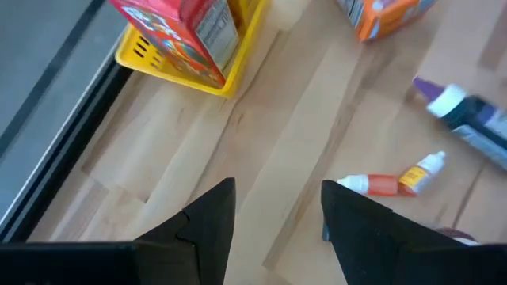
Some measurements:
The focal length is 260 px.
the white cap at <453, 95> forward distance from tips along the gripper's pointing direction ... 12.1 cm.
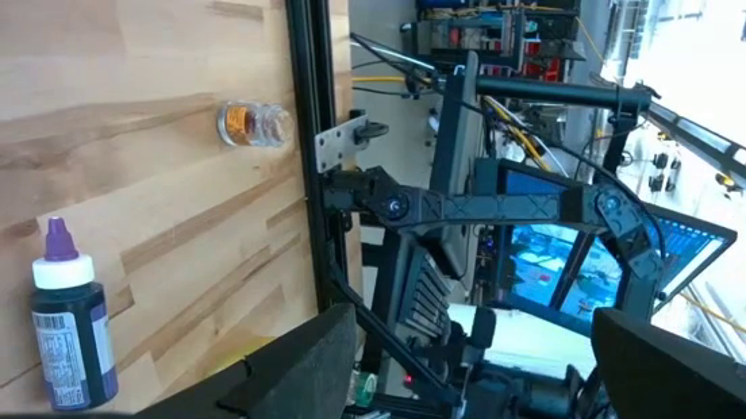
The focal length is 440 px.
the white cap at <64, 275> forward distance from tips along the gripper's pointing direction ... 13.6 cm.
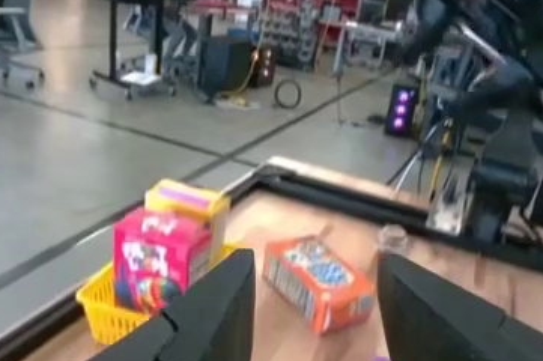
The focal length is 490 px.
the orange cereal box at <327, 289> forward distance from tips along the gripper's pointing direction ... 31.7 cm.
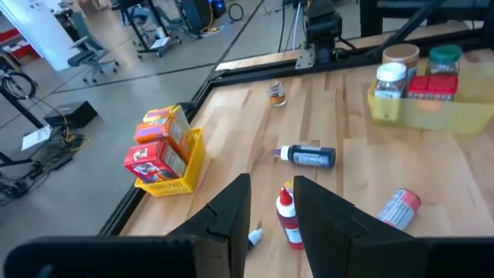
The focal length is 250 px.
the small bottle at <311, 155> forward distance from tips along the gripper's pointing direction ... 31.0 cm.
